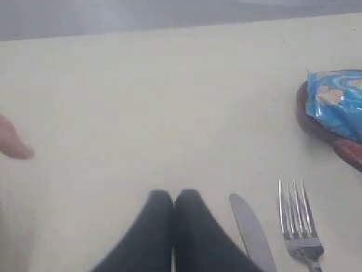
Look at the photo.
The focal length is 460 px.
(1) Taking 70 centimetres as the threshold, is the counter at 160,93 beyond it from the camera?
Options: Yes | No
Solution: No
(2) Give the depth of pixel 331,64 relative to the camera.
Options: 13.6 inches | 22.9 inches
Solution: 22.9 inches
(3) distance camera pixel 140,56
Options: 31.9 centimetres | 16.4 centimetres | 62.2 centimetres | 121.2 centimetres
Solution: 62.2 centimetres
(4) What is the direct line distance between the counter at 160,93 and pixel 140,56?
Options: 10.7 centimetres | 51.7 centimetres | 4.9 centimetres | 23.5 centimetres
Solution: 10.7 centimetres
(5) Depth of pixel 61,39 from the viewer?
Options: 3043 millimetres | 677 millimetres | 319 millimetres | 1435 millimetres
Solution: 677 millimetres
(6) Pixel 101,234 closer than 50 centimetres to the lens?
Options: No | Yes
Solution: Yes
